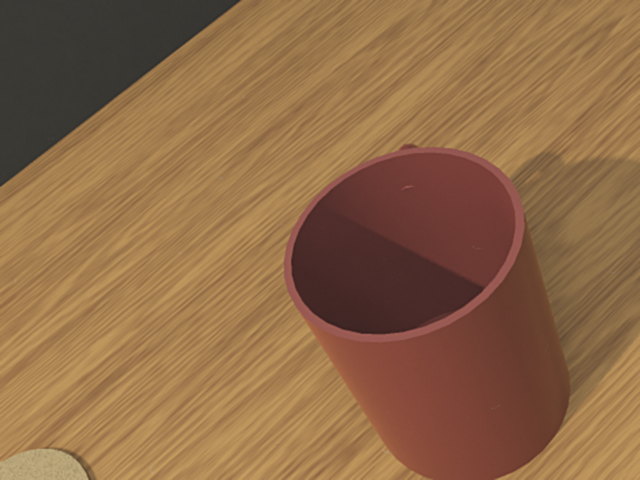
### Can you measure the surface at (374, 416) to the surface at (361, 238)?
75mm

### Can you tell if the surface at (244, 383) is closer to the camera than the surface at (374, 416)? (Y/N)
N

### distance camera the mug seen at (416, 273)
393mm

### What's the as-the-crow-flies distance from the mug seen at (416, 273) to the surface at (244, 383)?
111mm

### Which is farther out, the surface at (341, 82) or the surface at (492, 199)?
the surface at (341, 82)

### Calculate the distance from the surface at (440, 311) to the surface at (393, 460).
76mm

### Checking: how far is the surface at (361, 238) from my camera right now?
365mm

